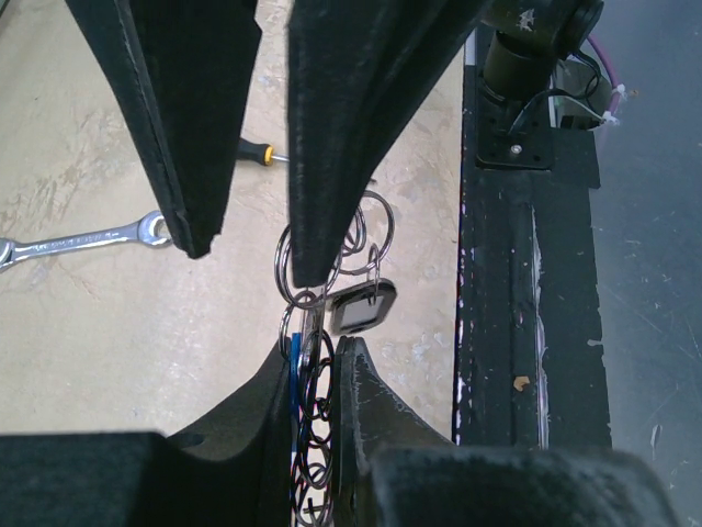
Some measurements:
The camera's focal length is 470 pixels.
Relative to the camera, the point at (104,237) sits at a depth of 41.4 cm.
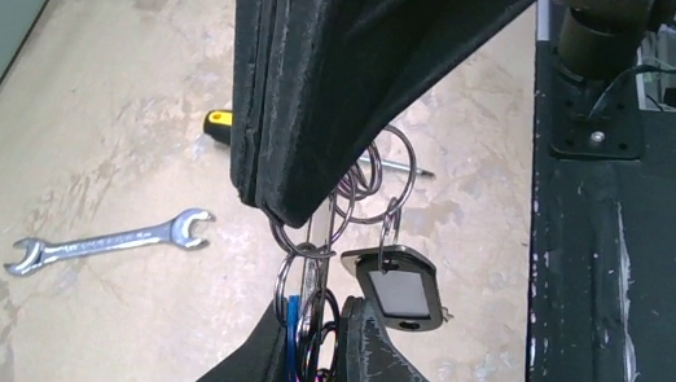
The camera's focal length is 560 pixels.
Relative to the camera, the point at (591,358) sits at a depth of 35.6 cm.
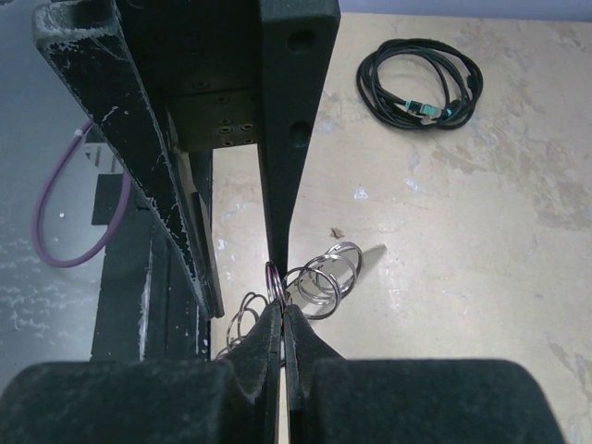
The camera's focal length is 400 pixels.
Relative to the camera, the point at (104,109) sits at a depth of 11.2 cm.
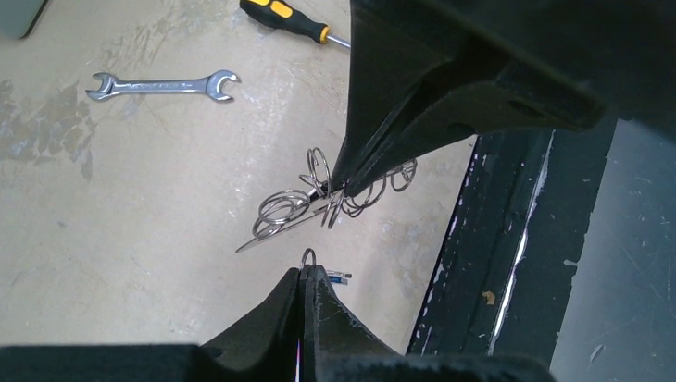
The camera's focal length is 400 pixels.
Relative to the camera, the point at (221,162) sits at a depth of 40.4 cm.
